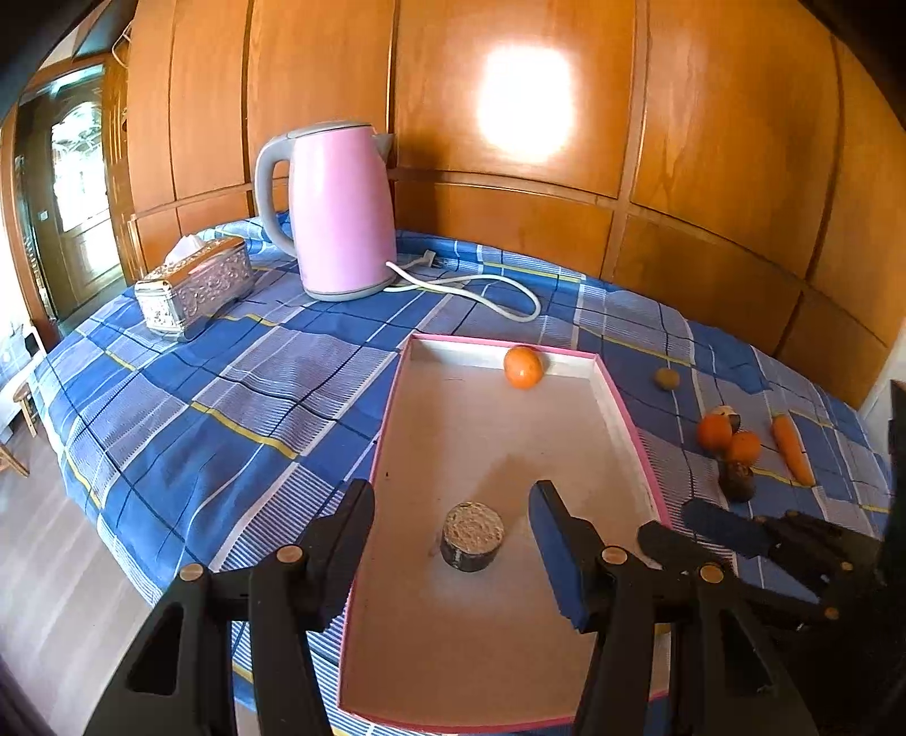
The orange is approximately 35 millimeters in width.
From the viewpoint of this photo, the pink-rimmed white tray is 272 millimeters away.
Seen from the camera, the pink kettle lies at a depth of 385 millimeters.
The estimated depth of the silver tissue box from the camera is 368 millimeters.
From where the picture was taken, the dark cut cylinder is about 179 millimeters away.
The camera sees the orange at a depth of 307 millimeters.
